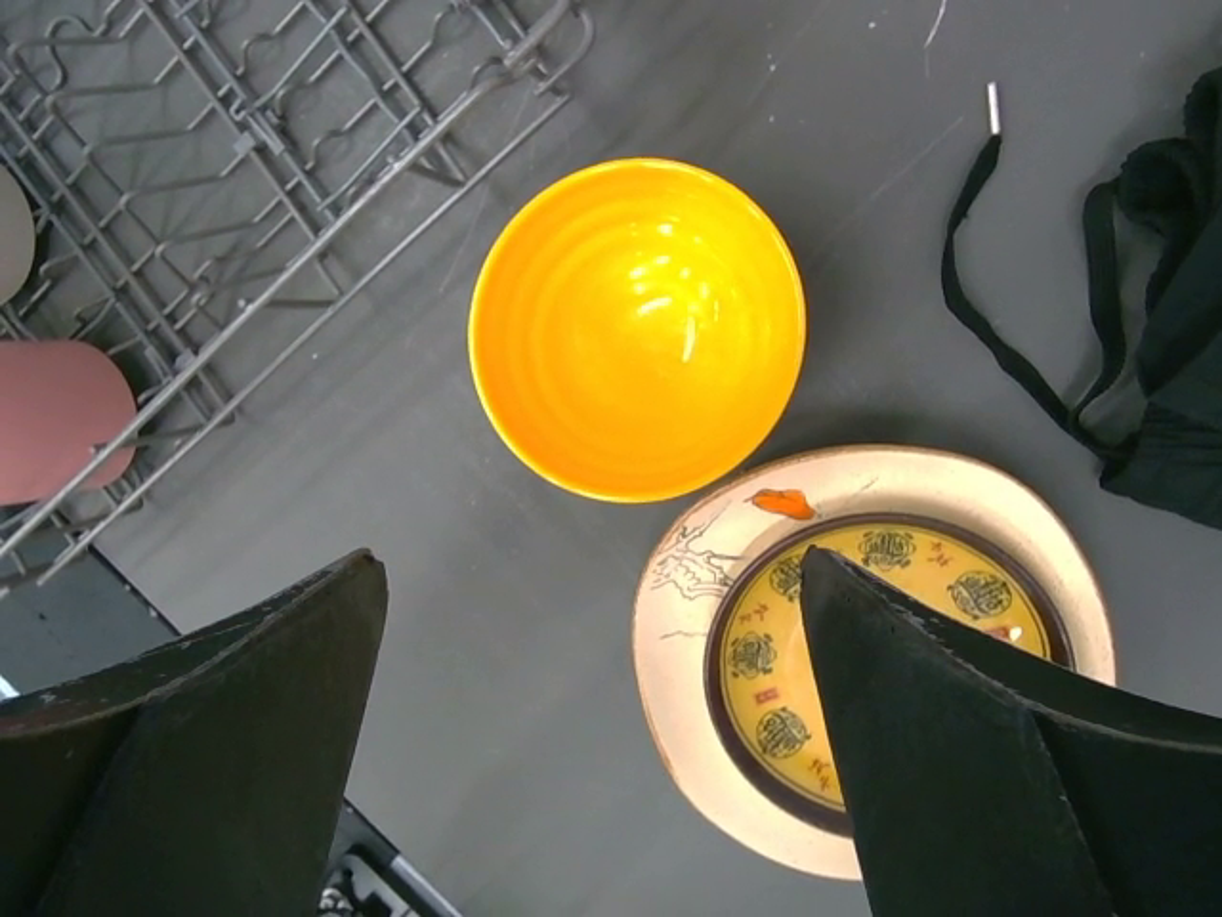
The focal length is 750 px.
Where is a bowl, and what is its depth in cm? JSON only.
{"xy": [638, 335], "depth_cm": 31.4}
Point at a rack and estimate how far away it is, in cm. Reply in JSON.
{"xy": [197, 218], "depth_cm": 39.1}
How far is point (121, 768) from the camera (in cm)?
6.7
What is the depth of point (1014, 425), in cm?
32.4
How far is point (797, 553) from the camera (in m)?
0.324
